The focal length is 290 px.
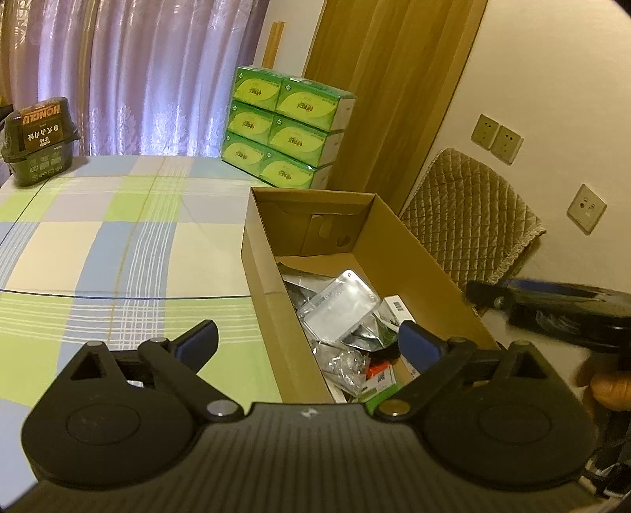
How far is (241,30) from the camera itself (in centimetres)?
110.0

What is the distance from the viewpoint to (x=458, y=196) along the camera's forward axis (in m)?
0.75

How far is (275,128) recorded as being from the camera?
0.60 m

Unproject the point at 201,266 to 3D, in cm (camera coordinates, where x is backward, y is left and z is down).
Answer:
(-43.1, 16.7, 2.3)

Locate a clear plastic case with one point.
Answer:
(339, 308)

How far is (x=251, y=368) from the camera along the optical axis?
0.33 meters

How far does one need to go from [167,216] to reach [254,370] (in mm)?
329

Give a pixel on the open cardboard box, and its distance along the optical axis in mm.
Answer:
(272, 300), 300 mm

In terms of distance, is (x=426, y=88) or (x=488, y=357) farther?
(x=426, y=88)

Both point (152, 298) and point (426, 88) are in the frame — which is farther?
point (426, 88)

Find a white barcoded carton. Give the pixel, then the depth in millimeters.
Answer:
(398, 310), 407 millimeters

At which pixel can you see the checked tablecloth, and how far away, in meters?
(118, 245), 0.410 meters

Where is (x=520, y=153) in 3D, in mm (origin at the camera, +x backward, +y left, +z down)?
(-604, -561, -263)

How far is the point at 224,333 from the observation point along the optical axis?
357 millimetres

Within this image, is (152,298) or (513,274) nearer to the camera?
(152,298)

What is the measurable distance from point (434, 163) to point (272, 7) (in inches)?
38.43

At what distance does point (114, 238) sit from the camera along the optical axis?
16.48 inches

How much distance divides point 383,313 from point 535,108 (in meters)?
0.68

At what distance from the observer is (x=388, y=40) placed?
0.62 meters

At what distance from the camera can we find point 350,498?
3.5cm

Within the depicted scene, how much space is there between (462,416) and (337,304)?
0.958 ft

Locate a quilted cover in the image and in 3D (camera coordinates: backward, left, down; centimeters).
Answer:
(473, 221), at (-70.4, -44.3, -8.3)

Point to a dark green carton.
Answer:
[40, 138]
